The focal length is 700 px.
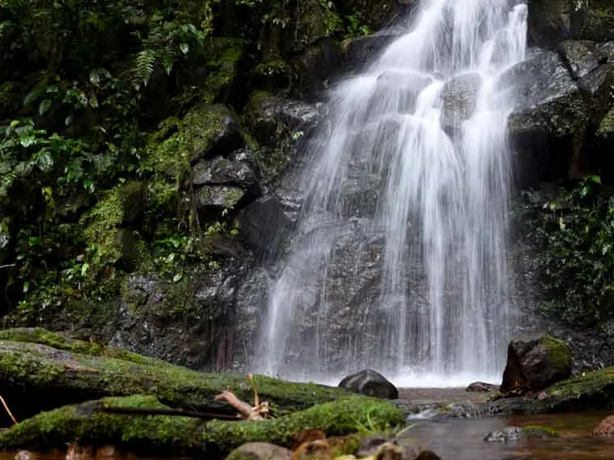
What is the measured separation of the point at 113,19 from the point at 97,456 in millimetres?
8602

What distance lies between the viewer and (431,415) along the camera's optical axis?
4.52 meters

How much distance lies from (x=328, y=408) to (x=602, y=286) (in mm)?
5531

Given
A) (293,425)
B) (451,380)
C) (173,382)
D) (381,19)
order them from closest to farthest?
(293,425)
(173,382)
(451,380)
(381,19)

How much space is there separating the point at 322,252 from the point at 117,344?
267cm

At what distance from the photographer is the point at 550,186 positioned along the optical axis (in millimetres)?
8479

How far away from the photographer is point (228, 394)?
10.3ft

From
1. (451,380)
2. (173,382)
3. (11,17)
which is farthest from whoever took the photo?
(11,17)

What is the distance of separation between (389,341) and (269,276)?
1.87m

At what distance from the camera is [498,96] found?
9.34 m

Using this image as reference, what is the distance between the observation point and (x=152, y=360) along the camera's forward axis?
5.30 m

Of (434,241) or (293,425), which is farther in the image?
(434,241)

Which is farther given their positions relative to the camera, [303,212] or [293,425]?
[303,212]

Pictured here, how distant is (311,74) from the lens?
1112 cm

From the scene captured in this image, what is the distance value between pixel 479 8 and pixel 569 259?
554 cm

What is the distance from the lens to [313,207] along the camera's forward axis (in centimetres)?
943

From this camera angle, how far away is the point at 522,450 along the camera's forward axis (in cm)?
305

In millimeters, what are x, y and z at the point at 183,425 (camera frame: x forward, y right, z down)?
(3229, -557, 885)

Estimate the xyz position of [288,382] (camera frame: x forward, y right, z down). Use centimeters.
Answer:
(458, -11, 99)

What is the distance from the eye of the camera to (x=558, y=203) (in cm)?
826

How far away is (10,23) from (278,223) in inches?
192

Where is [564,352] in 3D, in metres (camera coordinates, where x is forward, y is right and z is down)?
(5.23, 1.98, 0.94)
